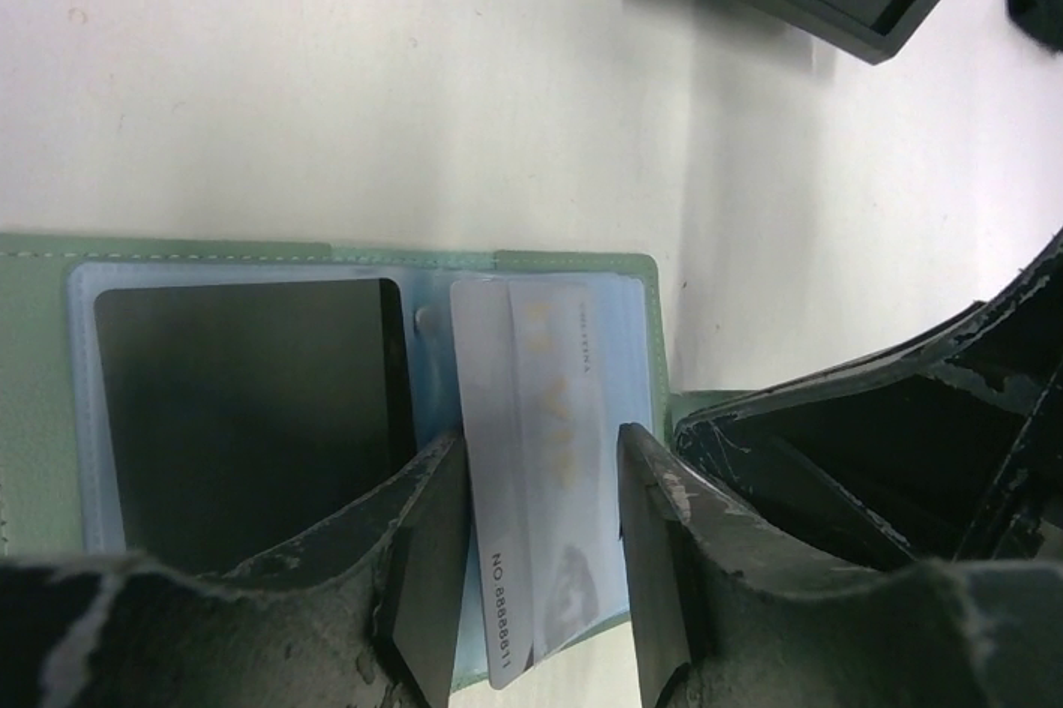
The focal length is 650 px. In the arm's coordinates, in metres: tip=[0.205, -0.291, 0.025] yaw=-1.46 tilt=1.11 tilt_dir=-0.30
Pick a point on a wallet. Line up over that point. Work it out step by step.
Wallet: at (32, 278)
Going straight down, the gripper lands at: (532, 439)
Error right in the image ≈ -0.094 m
Error up in the image ≈ 0.031 m
Image right, in the arm's axes = (cos(yaw), sin(yaw)) = (cos(-1.46), sin(-1.46)) = (0.111, -0.994)
Image up, in the arm's axes = (-sin(yaw), cos(yaw)) = (0.994, 0.111)
Move = error right * image right + error up * image up = -0.094 * (0.111, -0.994) + 0.031 * (0.994, 0.111) = (0.020, 0.097) m
Target = tip + move = (0.205, -0.291) + (0.020, 0.097) = (0.225, -0.194) m
Length of the move = sqrt(0.020^2 + 0.097^2) = 0.099 m
Lined up before moving (within 0.02 m)? 0.099 >= 0.02, so no
